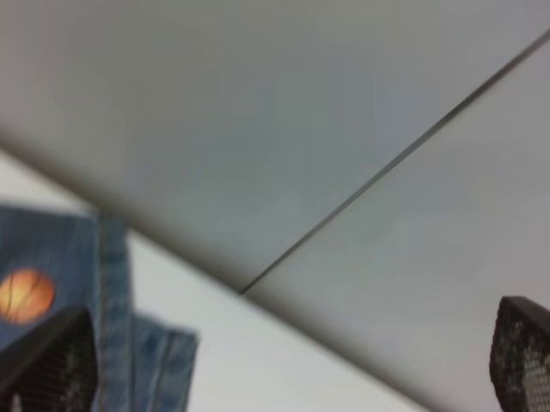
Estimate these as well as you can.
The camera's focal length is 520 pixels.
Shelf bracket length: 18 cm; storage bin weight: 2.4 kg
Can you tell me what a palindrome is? A palindrome is a word or phrase that reads the same forwards and backwards, such as "level".
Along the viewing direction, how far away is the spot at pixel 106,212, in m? 0.358 m.
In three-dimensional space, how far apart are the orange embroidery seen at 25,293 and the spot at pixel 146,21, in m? 0.164 m.
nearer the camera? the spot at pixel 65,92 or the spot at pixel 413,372 The spot at pixel 65,92.
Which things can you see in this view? I can see part of a blue fabric item with a round patch of colour on it, a pale surface, light panels with a dark seam between them, and the dark tips of my gripper.
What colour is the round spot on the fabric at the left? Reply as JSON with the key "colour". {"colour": "orange"}
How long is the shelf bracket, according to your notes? The shelf bracket is 18 cm long.
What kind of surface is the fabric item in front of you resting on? It is resting on a plain, pale, smooth surface.
